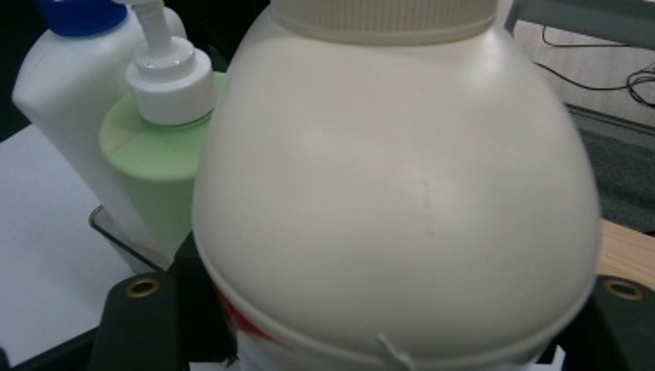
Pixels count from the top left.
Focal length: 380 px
In terms of depth, which comes first from the camera: the spot at [162, 153] or the spot at [650, 6]? Answer in a sentence.
Answer:
For the spot at [162, 153] versus the spot at [650, 6], closer to the camera is the spot at [162, 153].
How much is the distance from the spot at [220, 30] to the spot at [162, 153]? Answer in a sentence.
Answer:
From the spot at [220, 30] to the spot at [162, 153] it is 1452 mm.
In terms of depth, which comes first from the camera: the spot at [652, 18] or the spot at [75, 127]? Answer in a sentence.
Answer:
Between the spot at [652, 18] and the spot at [75, 127], the lens is nearest to the spot at [75, 127].
